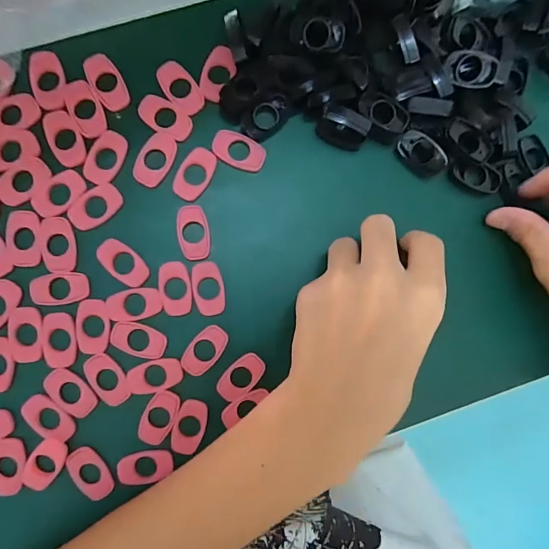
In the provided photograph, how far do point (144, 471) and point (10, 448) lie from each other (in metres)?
0.078

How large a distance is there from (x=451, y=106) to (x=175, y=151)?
16.9 cm

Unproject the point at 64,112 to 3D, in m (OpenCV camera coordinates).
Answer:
(-0.121, -0.093, 0.230)

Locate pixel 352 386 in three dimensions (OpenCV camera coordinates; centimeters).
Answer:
(3.4, 5.0, 16.8)

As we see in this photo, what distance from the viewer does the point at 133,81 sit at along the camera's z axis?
0.236 m

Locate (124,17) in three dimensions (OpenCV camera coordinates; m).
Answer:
(-0.086, -0.146, 0.231)

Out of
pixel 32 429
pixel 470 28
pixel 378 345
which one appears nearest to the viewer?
pixel 378 345

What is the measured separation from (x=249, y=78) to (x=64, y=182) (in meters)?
0.124

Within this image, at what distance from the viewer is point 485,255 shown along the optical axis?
0.838 ft

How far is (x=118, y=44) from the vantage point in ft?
0.762

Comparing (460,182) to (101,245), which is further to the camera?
(460,182)

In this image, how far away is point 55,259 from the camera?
22.6 cm

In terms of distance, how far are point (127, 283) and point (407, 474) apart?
0.920ft

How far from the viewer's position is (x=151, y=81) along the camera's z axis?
0.777ft

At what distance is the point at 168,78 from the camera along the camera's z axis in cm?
23.9

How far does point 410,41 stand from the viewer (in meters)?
0.241

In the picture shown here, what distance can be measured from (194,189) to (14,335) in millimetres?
136

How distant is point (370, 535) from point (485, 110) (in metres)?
0.286

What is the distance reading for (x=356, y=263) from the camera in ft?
0.637

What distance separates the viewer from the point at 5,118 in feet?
0.746

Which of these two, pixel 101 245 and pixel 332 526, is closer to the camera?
pixel 101 245

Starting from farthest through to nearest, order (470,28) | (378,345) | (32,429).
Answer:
(470,28), (32,429), (378,345)

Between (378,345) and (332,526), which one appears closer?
(378,345)
